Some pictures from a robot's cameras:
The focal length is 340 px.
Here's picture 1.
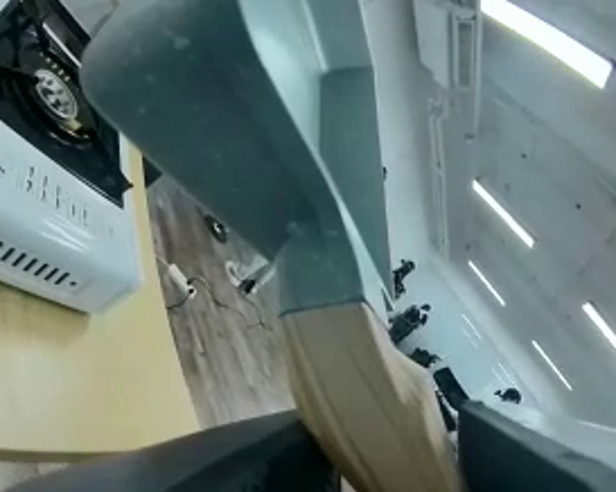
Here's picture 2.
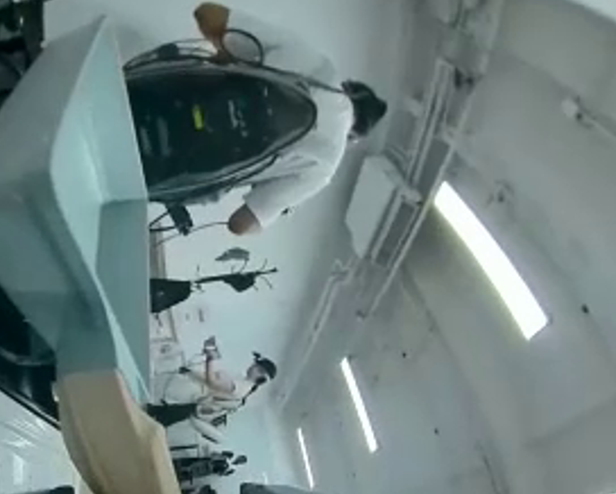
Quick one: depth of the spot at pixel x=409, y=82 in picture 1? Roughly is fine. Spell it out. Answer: Three hundred ninety-four centimetres
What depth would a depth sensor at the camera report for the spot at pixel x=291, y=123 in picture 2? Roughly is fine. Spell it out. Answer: Eighty-three centimetres
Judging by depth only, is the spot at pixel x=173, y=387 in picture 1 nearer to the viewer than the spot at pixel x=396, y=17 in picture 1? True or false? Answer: True
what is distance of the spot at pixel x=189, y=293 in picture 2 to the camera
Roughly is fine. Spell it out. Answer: Two hundred seventy-two centimetres
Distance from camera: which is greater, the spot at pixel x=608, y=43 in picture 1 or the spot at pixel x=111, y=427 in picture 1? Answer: The spot at pixel x=608, y=43 in picture 1
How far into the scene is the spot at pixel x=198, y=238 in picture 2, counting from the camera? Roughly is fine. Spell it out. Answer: Three hundred seventy-eight centimetres
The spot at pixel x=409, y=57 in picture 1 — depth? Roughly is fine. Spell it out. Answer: Three hundred sixty-three centimetres
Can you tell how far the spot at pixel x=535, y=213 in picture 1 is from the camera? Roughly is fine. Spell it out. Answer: Four hundred twenty centimetres
